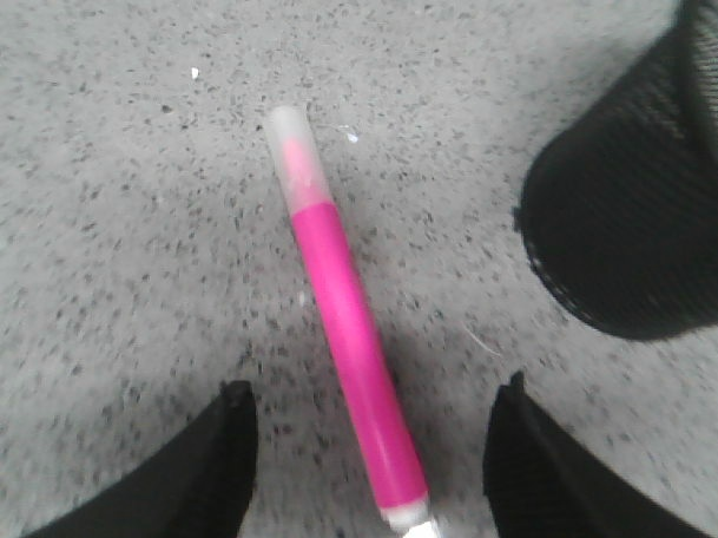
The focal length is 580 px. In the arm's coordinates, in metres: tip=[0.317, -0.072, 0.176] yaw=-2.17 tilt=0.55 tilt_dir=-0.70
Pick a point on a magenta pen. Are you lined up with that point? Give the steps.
Magenta pen: pixel (394, 468)
Going straight down, the gripper lands at: (357, 407)
Error right in the picture ≈ 0.011 m
Error up in the picture ≈ -0.017 m
Picture right, in the arm's axes = (cos(yaw), sin(yaw)) = (cos(-2.17), sin(-2.17)) = (-0.564, -0.826)
Picture up, in the arm's axes = (-sin(yaw), cos(yaw)) = (0.826, -0.564)
Move = error right * picture right + error up * picture up = 0.011 * (-0.564, -0.826) + (-0.017) * (0.826, -0.564) = (-0.020, 0.001) m
Target = tip + move = (0.317, -0.072) + (-0.020, 0.001) = (0.297, -0.071) m
Length of the move = sqrt((-0.020)^2 + 0.001^2) = 0.02002 m
Lined up (within 0.02 m)? 0.02002 >= 0.02, so no
